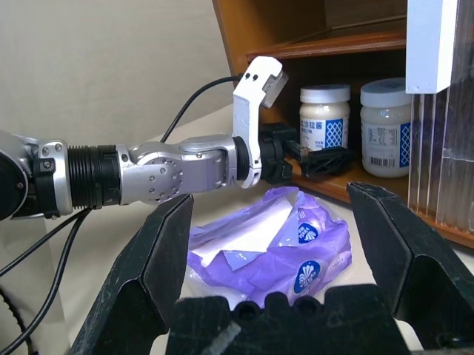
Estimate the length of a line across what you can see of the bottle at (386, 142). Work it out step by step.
Physical size ≈ 10.2 cm
Endpoints: (386, 79), (386, 177)
Size in the image = 177 - 79 = 98 px
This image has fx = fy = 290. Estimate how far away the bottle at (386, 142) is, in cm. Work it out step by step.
Depth = focal length * physical size / size in the image = 290 * 10.2 / 98 = 30.2 cm
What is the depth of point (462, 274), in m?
0.06
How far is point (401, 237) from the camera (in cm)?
7.1
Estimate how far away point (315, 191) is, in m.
0.33
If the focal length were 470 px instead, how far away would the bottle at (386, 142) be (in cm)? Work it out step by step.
Depth = focal length * physical size / size in the image = 470 * 10.2 / 98 = 48.9 cm
